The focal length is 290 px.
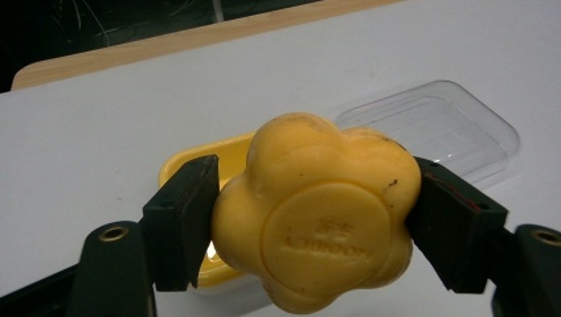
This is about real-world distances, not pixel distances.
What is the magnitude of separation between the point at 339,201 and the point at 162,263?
48 millimetres

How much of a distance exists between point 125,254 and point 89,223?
287mm

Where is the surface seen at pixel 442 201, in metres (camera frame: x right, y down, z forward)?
(0.044, 0.012, 0.078)

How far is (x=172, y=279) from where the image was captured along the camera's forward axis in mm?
73

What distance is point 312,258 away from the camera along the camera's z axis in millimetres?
83

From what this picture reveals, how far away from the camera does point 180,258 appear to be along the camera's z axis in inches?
2.82

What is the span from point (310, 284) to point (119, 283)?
5.1 centimetres

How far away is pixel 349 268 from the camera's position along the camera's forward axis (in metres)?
0.084

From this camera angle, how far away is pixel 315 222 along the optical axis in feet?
0.260

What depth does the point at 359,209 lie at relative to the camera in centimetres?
7.8

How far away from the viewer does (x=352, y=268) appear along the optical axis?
0.084m

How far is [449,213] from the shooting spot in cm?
7.6

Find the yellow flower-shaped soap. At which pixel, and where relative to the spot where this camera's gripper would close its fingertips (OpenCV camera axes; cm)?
(316, 214), offset (0.0, 0.8, -3.5)

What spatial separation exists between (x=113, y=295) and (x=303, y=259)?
0.160 ft

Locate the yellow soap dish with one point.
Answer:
(181, 161)

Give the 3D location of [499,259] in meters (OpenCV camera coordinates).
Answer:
(0.053, 0.025, 0.069)
